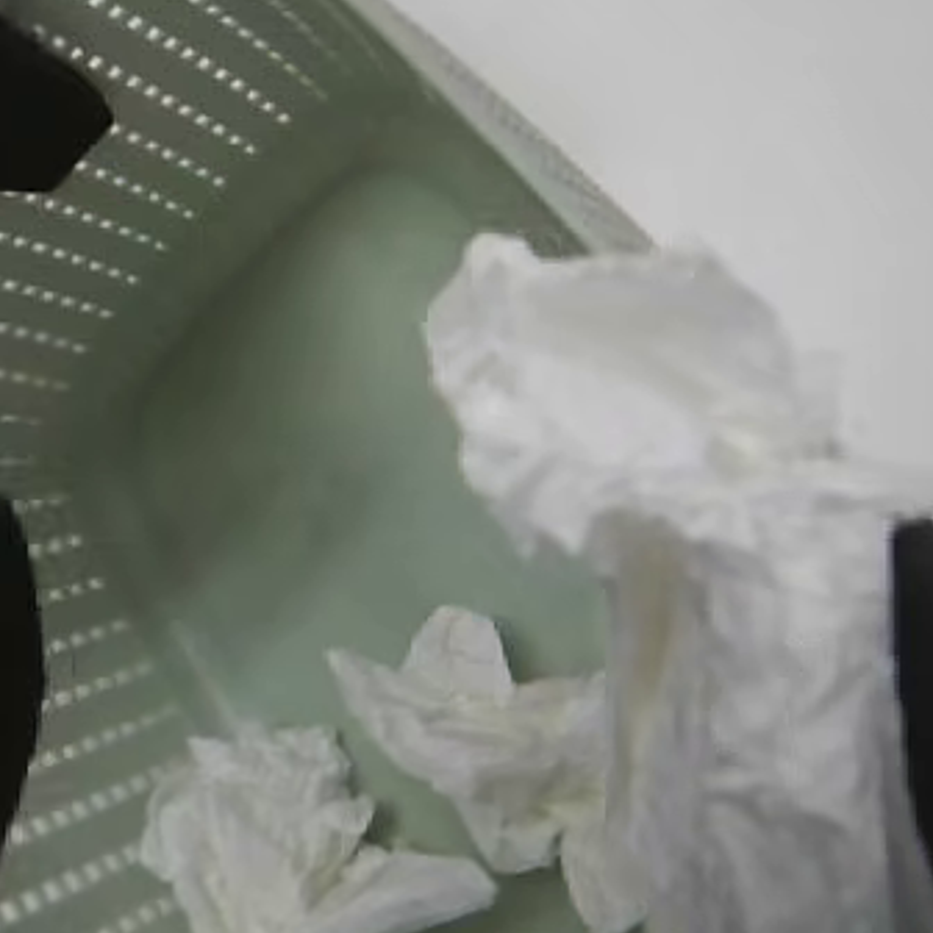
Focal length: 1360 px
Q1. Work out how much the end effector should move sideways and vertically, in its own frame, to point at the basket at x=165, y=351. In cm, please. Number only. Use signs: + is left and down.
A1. 5.9, 7.2

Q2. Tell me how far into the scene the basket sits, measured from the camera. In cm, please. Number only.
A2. 33.2

